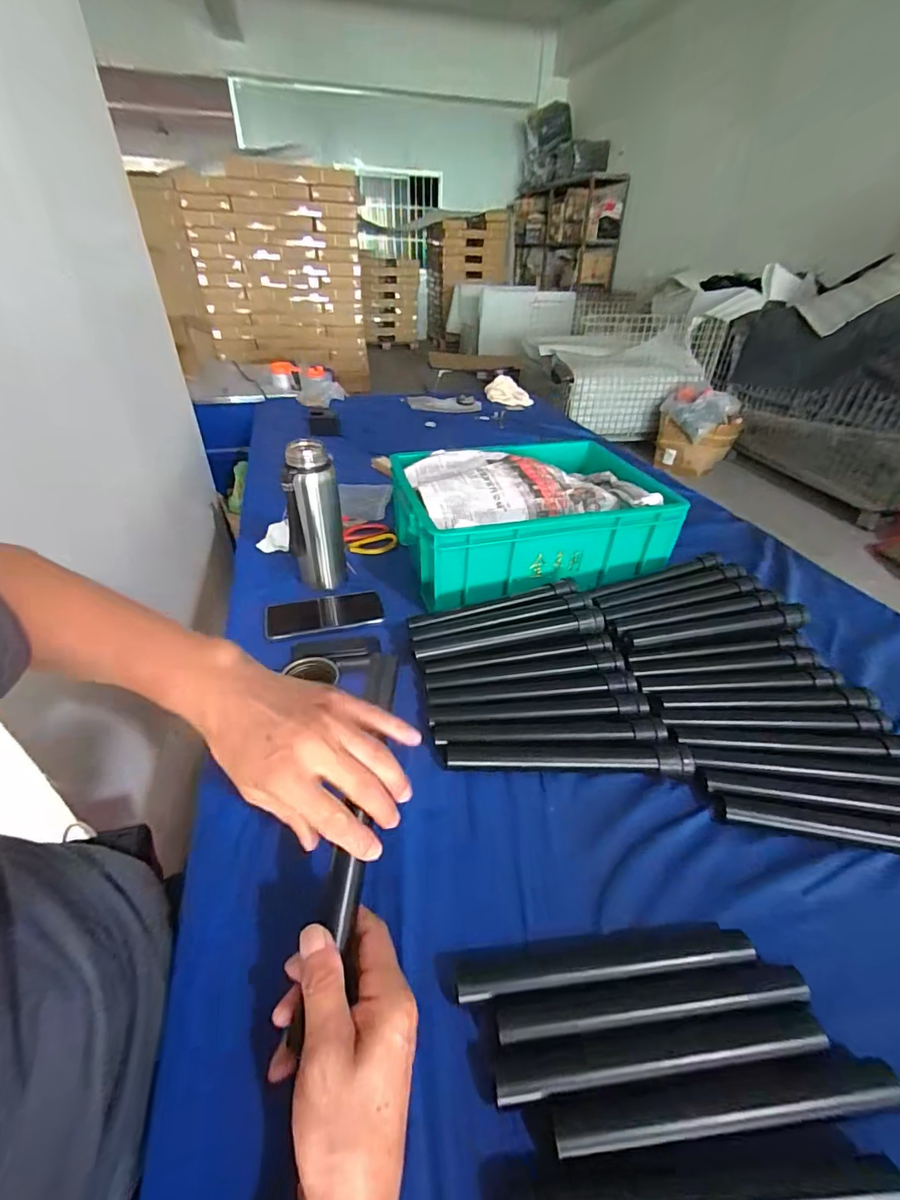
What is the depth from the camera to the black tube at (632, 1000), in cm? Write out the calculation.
Opposite edges: (496, 1024), (802, 978)
Physical span parallel to the image plane ≈ 21.5 cm
Span in pixels = sqrt((802 - 496)^2 + (1024 - 978)^2) = 309 px
Focal length ≈ 470 px
Distance = focal length * physical span / span in pixels = 470 * 21.5 / 309 = 32.7 cm
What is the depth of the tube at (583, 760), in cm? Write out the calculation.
Opposite edges: (442, 753), (695, 761)
Physical span parallel to the image plane ≈ 26.1 cm
Span in pixels = sqrt((695 - 442)^2 + (761 - 753)^2) = 253 px
Distance = focal length * physical span / span in pixels = 470 * 26.1 / 253 = 48.5 cm
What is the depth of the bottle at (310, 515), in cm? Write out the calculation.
Opposite edges: (303, 438), (323, 591)
Physical span parallel to the image plane ≈ 22.3 cm
Span in pixels = sqrt((323 - 303)^2 + (591 - 438)^2) = 154 px
Distance = focal length * physical span / span in pixels = 470 * 22.3 / 154 = 68.1 cm
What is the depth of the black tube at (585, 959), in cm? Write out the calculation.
Opposite edges: (454, 980), (746, 936)
Physical span parallel to the image plane ≈ 21.8 cm
Span in pixels = sqrt((746 - 454)^2 + (980 - 936)^2) = 295 px
Distance = focal length * physical span / span in pixels = 470 * 21.8 / 295 = 34.7 cm
